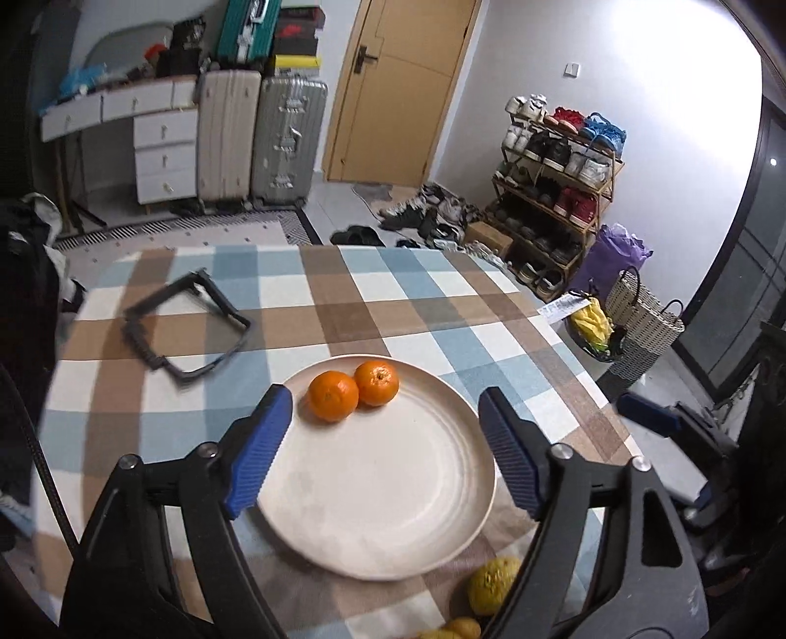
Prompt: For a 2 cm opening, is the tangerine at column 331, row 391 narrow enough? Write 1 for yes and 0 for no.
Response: 0

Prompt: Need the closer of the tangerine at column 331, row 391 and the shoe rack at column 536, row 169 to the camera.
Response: Closer: the tangerine

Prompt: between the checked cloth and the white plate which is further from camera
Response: The checked cloth.

